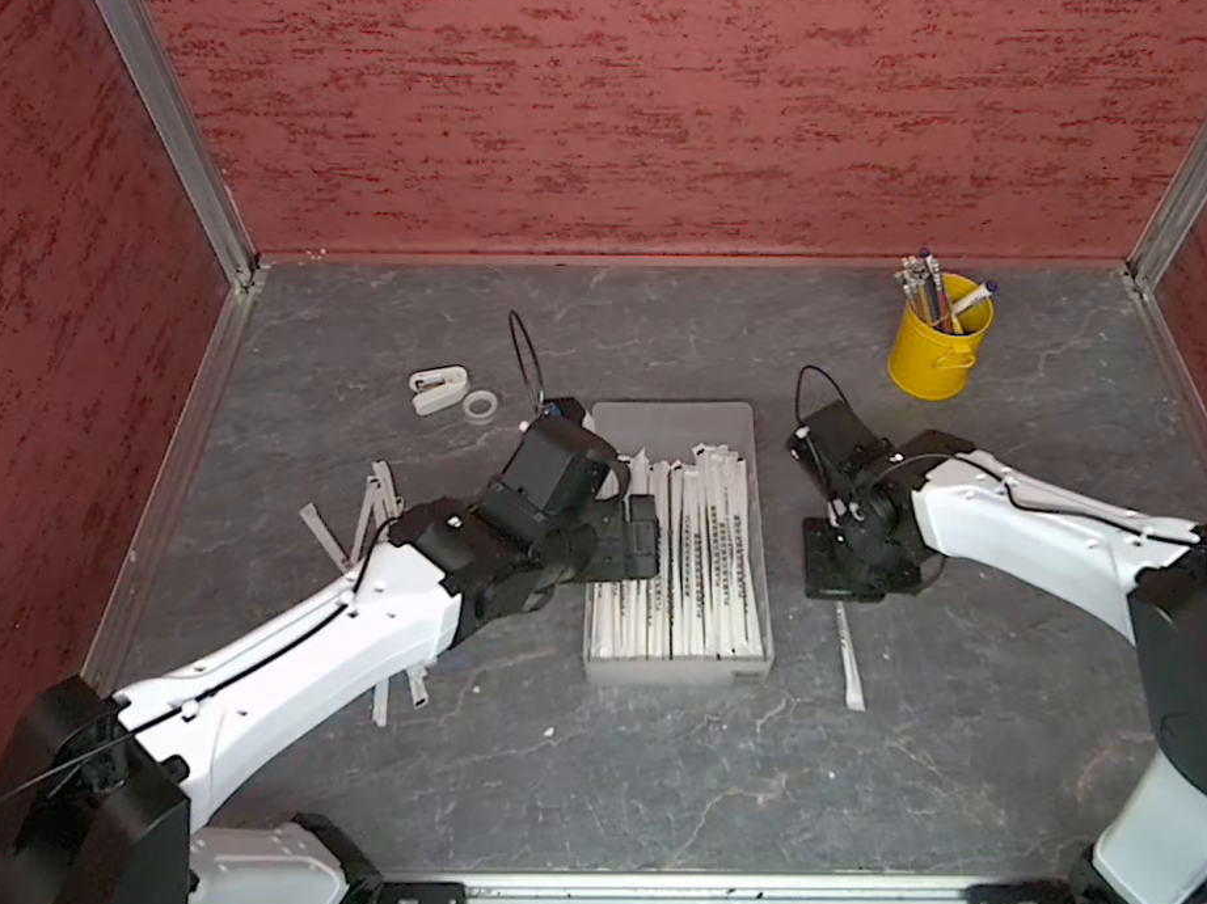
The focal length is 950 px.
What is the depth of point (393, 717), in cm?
86.5
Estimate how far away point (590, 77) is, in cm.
105.5
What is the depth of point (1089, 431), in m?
1.080
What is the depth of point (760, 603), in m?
0.911
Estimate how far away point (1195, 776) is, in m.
0.502
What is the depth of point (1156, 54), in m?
1.036
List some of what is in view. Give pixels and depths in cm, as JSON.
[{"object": "pens in yellow cup", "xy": [918, 277], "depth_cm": 97.7}, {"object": "yellow pen holder cup", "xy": [927, 362], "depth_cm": 105.1}]
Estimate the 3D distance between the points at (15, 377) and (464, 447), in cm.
42.3
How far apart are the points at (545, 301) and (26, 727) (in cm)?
81.5
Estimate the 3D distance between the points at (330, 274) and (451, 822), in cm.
69.5
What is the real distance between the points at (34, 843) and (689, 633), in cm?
57.8
